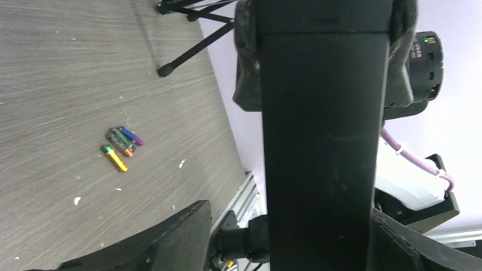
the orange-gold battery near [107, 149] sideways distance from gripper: left 9.1 in
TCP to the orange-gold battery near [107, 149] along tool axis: 7.6 in
